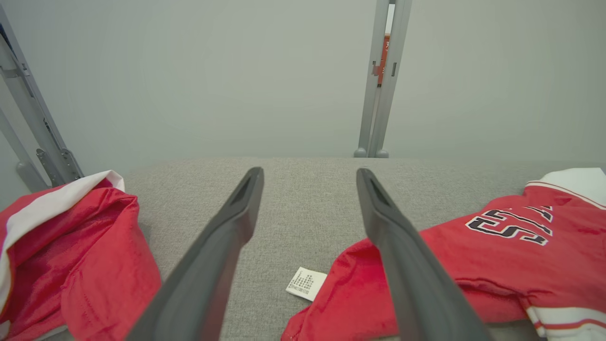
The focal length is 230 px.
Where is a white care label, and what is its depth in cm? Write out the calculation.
Pixel: (306, 283)
Endpoints: (299, 296), (312, 271)
Span in pixels = √((312 - 299)² + (296 - 271)²) = 28 px
Physical span ≈ 2.4 cm
Depth = focal length × physical span / span in pixels = 230 × 2.4 / 28 = 19.7 cm
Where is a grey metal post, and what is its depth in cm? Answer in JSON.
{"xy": [377, 27], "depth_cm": 57.9}
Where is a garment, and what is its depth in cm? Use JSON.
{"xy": [518, 251], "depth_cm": 20.0}
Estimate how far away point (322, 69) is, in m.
0.632
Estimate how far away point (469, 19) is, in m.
0.554
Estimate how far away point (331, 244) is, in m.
0.248
